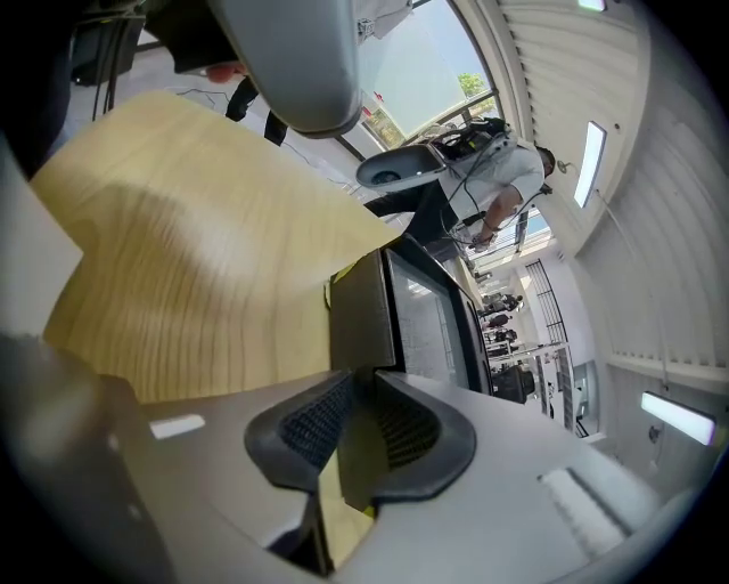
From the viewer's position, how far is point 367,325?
0.403ft

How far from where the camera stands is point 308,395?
71 millimetres

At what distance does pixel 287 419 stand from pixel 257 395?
22 mm

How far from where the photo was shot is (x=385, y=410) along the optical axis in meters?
0.093

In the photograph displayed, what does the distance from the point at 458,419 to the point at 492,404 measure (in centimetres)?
2.0

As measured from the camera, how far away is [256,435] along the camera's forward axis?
40 mm

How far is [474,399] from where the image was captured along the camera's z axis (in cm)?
6.4

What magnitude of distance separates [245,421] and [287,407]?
0.057 ft

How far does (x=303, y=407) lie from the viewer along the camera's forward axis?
62 millimetres

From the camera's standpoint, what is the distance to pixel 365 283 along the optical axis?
0.438 feet

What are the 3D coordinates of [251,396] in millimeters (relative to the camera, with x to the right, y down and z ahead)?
(-50, 49, 61)

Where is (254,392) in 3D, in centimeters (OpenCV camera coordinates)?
(-5.1, 4.9, 6.5)

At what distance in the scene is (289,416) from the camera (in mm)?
54

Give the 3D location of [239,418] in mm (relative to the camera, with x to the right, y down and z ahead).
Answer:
(-46, 48, 46)

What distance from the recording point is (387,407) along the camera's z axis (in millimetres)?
91
